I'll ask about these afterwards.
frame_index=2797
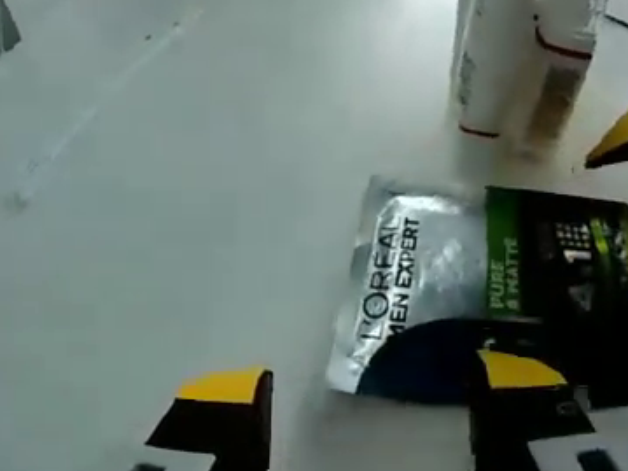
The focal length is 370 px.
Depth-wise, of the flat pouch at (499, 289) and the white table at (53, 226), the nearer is the flat pouch.
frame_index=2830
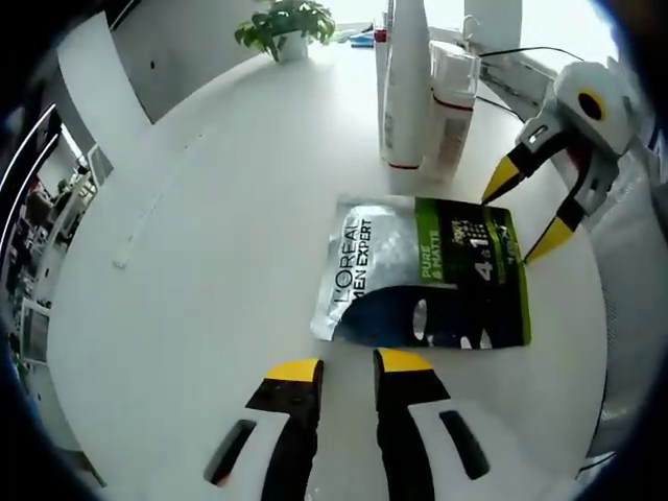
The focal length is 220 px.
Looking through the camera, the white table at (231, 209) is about 7.8 in away.
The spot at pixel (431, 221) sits 6.3 in from the camera.
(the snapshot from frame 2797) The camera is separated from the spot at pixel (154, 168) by 9.4 in.
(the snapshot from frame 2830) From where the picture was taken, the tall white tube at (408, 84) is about 4.2 in away.
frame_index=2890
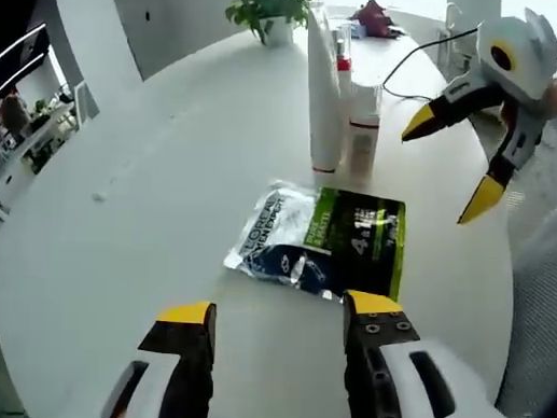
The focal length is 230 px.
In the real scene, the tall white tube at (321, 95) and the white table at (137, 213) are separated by 10.6 in, point to point.
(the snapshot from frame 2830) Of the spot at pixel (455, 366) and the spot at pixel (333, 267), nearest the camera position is the spot at pixel (455, 366).
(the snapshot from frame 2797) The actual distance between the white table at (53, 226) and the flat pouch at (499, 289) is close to 11.5 in.
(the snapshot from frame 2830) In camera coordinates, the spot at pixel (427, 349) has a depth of 4.7 in.
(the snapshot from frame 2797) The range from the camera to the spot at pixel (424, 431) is 5.3 in.
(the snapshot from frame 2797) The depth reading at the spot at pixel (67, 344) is 7.0 in.
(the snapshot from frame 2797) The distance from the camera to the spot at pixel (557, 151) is 7.7 in.
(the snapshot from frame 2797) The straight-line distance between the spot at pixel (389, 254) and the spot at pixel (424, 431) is 3.4 in.
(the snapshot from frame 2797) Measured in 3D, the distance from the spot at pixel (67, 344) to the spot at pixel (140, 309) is 2.3 in.
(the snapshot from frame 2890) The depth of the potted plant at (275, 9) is 24.1 in.
